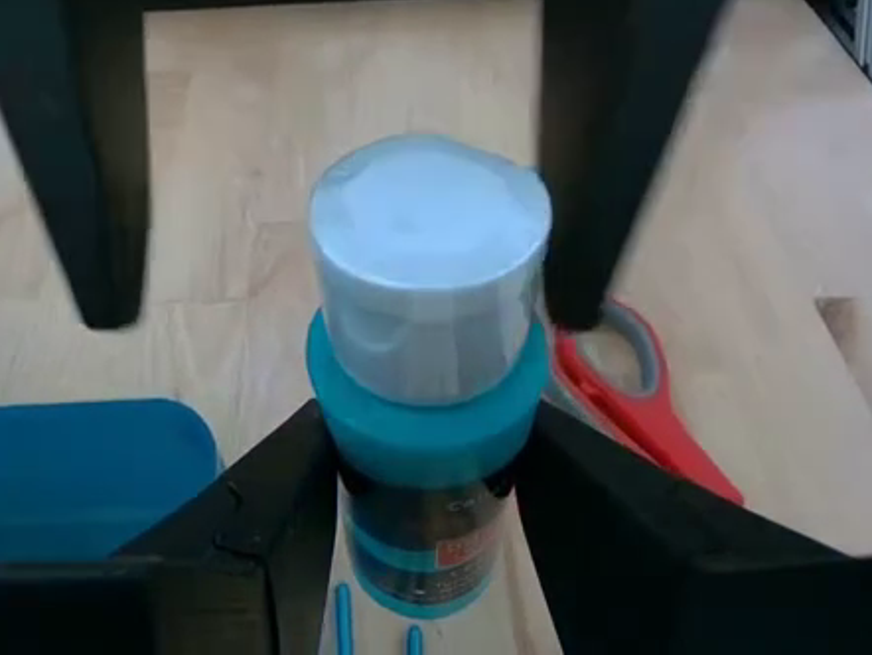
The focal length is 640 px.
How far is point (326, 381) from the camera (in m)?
0.08
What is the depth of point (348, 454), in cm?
8.4
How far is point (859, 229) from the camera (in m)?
0.28
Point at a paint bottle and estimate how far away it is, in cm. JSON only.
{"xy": [431, 214], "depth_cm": 6.7}
